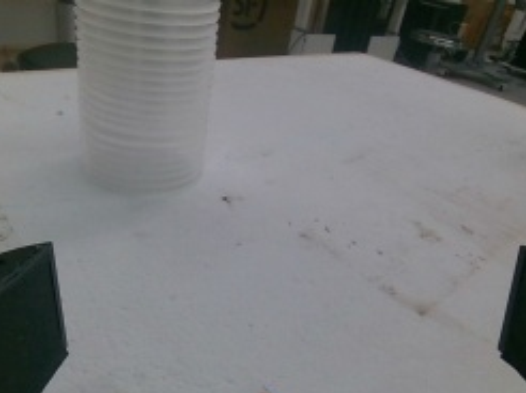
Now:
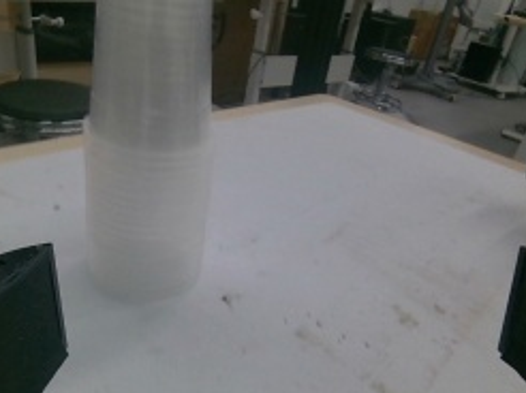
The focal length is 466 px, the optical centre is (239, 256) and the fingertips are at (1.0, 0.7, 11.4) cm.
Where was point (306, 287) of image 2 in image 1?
[318, 198]
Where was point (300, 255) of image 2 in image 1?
[314, 171]
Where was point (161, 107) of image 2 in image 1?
out of view
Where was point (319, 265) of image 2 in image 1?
[335, 181]
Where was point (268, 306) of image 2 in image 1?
[272, 209]
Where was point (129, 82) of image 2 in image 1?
out of view
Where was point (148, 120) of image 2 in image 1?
out of view
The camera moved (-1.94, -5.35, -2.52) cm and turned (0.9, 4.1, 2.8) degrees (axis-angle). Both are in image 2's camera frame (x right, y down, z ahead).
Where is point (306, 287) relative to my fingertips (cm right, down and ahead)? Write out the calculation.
In image 1: (318, 198)
Lens distortion: small
Corrected for the turn = (318, 198) rotated by (-0.9, -4.1, -2.8) degrees = (281, 203)
Disparity in y = 203 - 287 = -84 px
Pixels from centre = 203 - 256 = -53 px
Depth = (focal length * move down - pixels from centre * move ahead) / disparity = (466 * (-5.35) - (-53) * (-2.52)) / (-84) = (-2493.1 - 133.56) / (-84) = -2626.66 / (-84) = 31.3 cm
Right of the camera = (x - centre x) * depth / focal length = (306 - 239) * 31.3 / 466 = 4.5 cm
Down from the camera = (y - centre y) * depth / focal length = (287 - 256) * 31.3 / 466 = 2.1 cm
From the fingertips = (right, down, depth) - fingertips = (4.5, 2.1, 31.3) - (1.0, 0.7, 11.4) = (3.5, 1.4, 19.9) cm
Between the fingers? no
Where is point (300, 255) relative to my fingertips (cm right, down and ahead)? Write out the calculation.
In image 1: (314, 171)
Lens distortion: small
Corrected for the turn = (314, 171) rotated by (-0.9, -4.1, -2.8) degrees = (276, 177)
Disparity in y = 177 - 255 = -78 px
Pixels from centre = 177 - 256 = -79 px
Depth = (focal length * move down - pixels from centre * move ahead) / disparity = (466 * (-5.35) - (-79) * (-2.52)) / (-78) = (-2493.1 - 199.08) / (-78) = -2692.18 / (-78) = 34.5 cm
Right of the camera = (x - centre x) * depth / focal length = (300 - 239) * 34.5 / 466 = 4.5 cm
Down from the camera = (y - centre y) * depth / focal length = (255 - 256) * 34.5 / 466 = -0.1 cm
From the fingertips = (right, down, depth) - fingertips = (4.5, -0.1, 34.5) - (1.0, 0.7, 11.4) = (3.5, -0.8, 23.1) cm
Between the fingers? no
